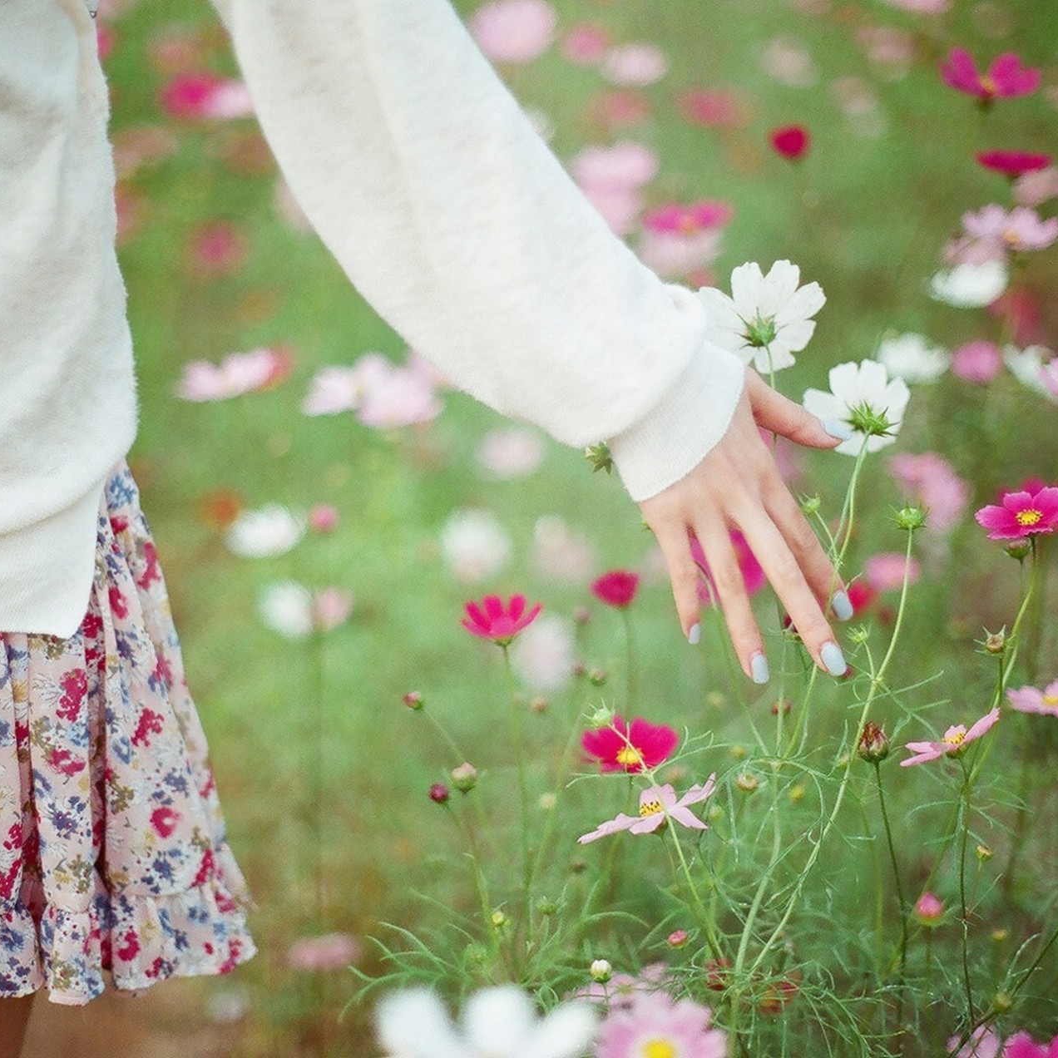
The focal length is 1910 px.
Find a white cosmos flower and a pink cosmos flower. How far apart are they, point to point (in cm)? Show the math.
White cosmos flower: pixel (763, 315), depth ≈ 88.8 cm
Pink cosmos flower: pixel (656, 813), depth ≈ 86.4 cm
Difference across the image ≈ 23.3 cm
Depth difference = 88.8 − 86.4 = 2.4 cm
Total distance = √(difference across the image² + depth difference²) = √(23.3² + 2.4²) = 23.4 cm
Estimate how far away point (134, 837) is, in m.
0.912
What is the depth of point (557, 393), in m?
0.729
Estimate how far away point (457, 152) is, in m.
0.718
